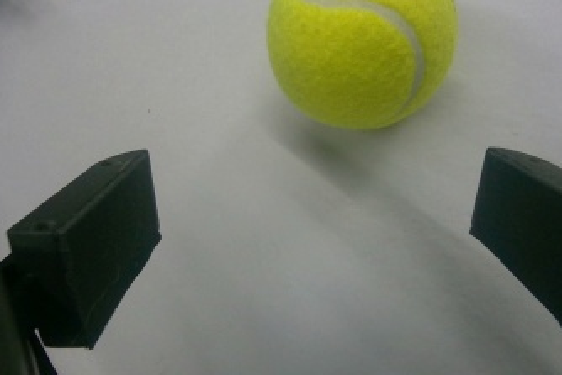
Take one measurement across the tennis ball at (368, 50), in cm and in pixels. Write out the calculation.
Real size ≈ 5.9 cm
Opposite edges: (268, 50), (453, 50)
Apparent size = 453 - 268 = 185 px
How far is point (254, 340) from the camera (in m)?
0.13
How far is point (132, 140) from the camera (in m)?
0.20
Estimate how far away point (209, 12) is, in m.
0.22
